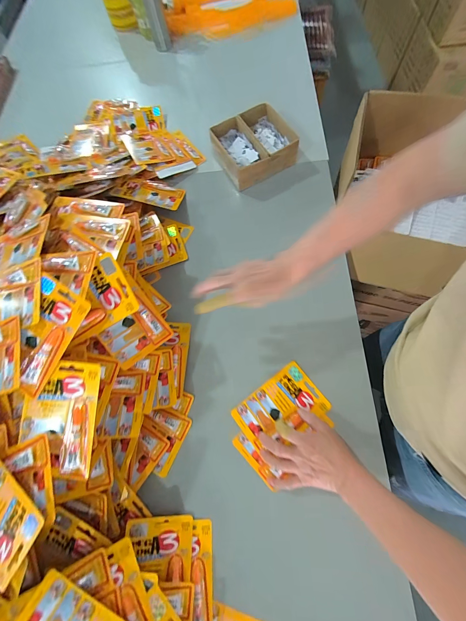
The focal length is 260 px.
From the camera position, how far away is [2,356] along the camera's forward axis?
37.7 cm

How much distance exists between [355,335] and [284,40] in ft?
3.81

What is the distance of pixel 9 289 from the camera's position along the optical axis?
395 mm

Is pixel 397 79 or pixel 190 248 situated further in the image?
pixel 397 79

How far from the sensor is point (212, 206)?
25.95 inches

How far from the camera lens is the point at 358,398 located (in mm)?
482

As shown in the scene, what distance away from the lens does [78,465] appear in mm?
356

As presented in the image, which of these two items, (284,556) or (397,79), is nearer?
(284,556)

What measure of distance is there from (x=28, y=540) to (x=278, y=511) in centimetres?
69.1

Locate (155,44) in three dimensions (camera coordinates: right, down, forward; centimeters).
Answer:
(-27.4, -94.4, 91.3)

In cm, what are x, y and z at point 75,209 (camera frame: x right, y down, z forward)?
(-30.3, -19.4, 49.5)

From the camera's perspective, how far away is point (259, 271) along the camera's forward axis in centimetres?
41.5

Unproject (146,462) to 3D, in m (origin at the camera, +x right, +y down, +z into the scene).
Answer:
(-0.158, 0.279, 0.471)

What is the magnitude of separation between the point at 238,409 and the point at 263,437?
68 mm

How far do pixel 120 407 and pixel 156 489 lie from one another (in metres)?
0.17

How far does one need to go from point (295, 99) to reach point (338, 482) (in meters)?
1.49

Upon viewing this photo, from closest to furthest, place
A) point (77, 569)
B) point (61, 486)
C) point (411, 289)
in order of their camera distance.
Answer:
point (77, 569) → point (61, 486) → point (411, 289)

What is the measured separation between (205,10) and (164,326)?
1183 mm

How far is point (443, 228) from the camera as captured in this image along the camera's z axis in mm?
606

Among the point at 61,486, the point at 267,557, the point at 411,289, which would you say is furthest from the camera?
the point at 267,557

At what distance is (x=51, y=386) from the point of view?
374 mm

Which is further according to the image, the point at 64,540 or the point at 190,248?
the point at 190,248

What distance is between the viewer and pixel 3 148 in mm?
772
